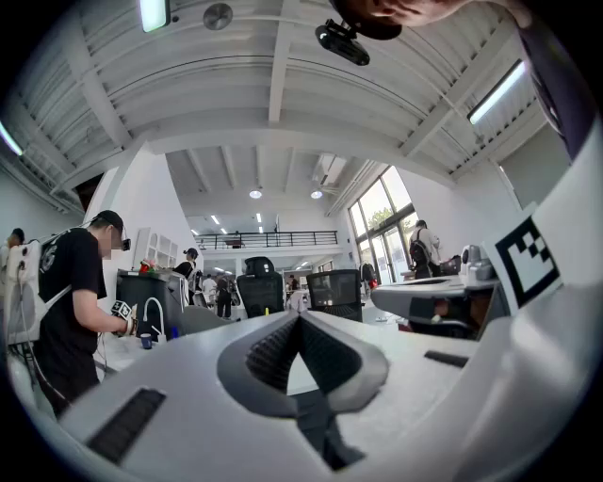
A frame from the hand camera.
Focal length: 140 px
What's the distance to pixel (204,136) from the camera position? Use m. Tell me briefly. From the viewpoint of this photo, pixel (204,136) is 1.059 m away.
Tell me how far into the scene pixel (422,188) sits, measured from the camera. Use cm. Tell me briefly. The distance between the lens and pixel (422,188) is 293.0 cm.
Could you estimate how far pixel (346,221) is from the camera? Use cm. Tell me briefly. Pixel (346,221) lies at roughly 647.6 cm from the camera.
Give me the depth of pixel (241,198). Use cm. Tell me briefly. The estimated depth of pixel (241,198) from the camera is 608.0 cm.
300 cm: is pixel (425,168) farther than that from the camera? no
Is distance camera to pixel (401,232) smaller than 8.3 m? yes
